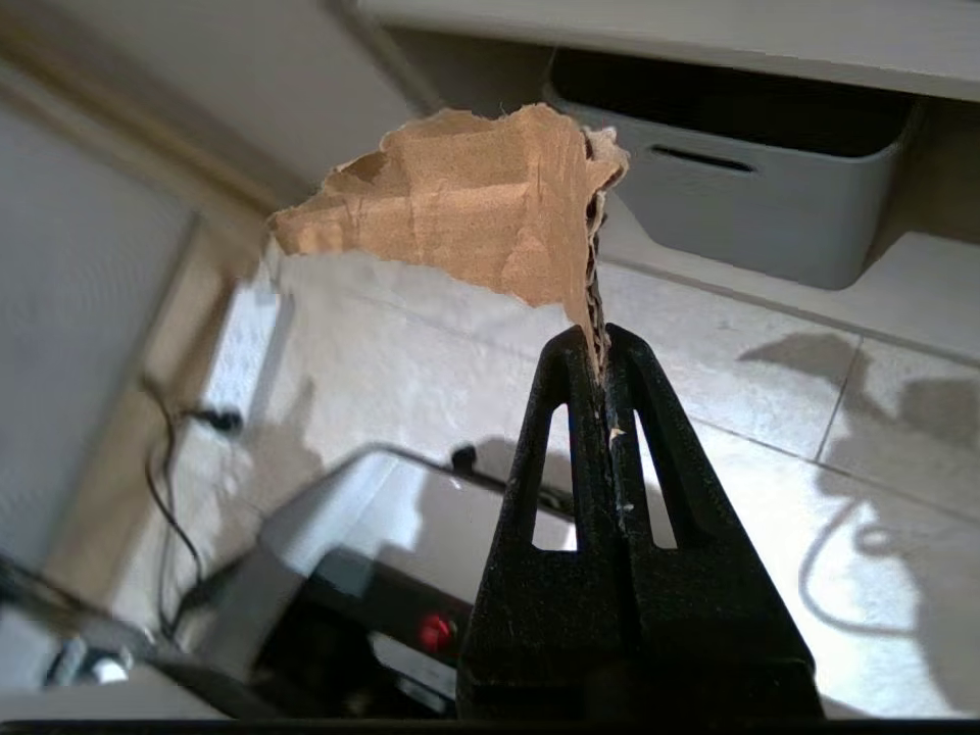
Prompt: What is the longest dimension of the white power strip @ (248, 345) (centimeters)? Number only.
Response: 20.8

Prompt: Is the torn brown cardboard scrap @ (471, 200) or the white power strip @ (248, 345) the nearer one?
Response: torn brown cardboard scrap

